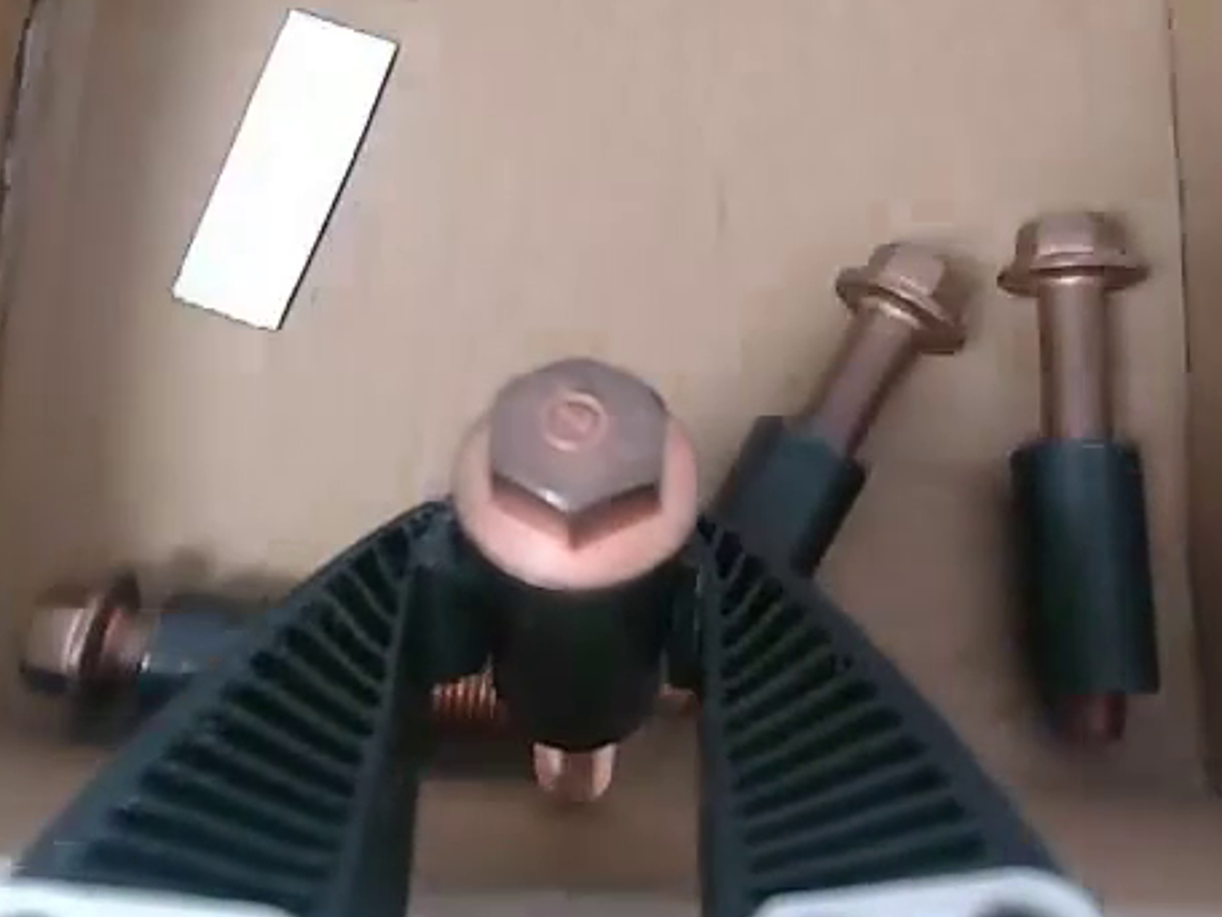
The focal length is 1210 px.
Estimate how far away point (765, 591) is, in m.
0.11
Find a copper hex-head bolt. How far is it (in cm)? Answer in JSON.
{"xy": [1073, 261], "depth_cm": 18.3}
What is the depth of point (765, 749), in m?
0.10
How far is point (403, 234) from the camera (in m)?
0.19
